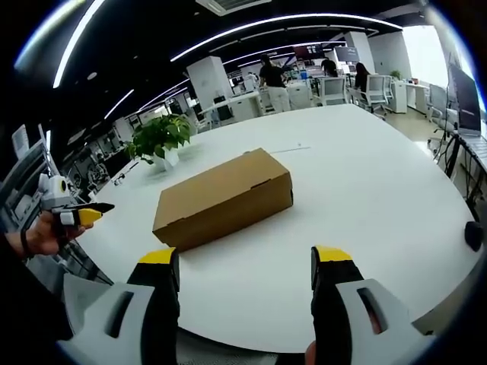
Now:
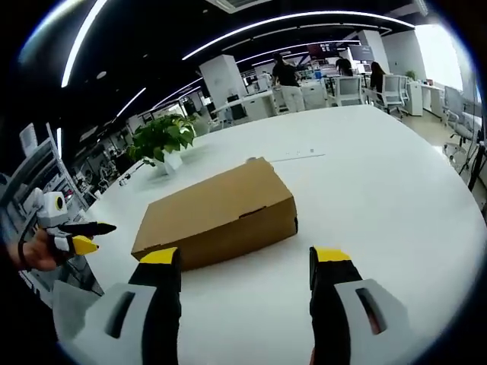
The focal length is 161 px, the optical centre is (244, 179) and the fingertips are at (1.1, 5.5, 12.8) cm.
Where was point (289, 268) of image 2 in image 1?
[287, 237]
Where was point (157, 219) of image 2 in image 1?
[172, 201]
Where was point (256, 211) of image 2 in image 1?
[262, 183]
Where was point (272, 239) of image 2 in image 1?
[272, 211]
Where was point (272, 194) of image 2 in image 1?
[271, 173]
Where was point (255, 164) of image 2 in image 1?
[254, 153]
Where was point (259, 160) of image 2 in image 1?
[257, 151]
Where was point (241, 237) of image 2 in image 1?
[242, 211]
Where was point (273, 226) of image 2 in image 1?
[271, 199]
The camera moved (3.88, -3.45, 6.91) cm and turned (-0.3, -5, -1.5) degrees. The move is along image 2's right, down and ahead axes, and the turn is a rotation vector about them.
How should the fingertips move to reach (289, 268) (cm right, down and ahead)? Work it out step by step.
Same point in image 1: (287, 237)
Lens distortion: too large to triangulate
Estimated depth ≈ 21.4 cm
Right of the camera ≈ 7.0 cm
Down from the camera ≈ 13.7 cm
From the fingertips = (right, down, depth) − fingertips = (7.0, 13.7, 21.4) − (1.1, 5.5, 12.8) = (5.9, 8.2, 8.6) cm
Is that point where the fingertips would close? no
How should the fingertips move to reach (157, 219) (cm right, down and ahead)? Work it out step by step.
Same point in image 1: (172, 201)
Lens distortion: too large to triangulate
Estimated depth ≈ 28.0 cm
Right of the camera ≈ -17.4 cm
Down from the camera ≈ 8.0 cm
From the fingertips = (right, down, depth) − fingertips = (-17.4, 8.0, 28.0) − (1.1, 5.5, 12.8) = (-18.5, 2.5, 15.2) cm
Is that point where the fingertips would close? no
